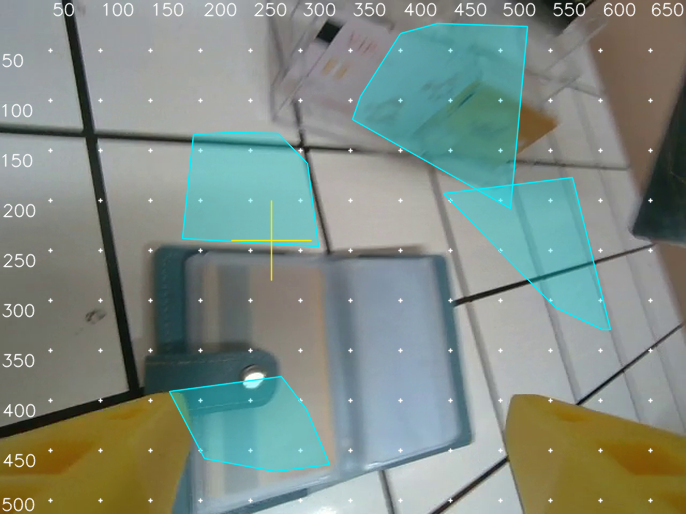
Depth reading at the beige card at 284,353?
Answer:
176 millimeters
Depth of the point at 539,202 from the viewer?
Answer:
365 millimeters
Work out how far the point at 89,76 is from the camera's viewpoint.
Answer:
167 millimeters
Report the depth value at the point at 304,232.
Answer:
211 millimeters
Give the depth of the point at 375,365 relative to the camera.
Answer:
200 millimeters
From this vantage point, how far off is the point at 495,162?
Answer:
322 millimeters
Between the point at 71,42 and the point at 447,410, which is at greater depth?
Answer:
the point at 447,410
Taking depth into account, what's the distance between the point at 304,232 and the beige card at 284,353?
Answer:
63 millimeters
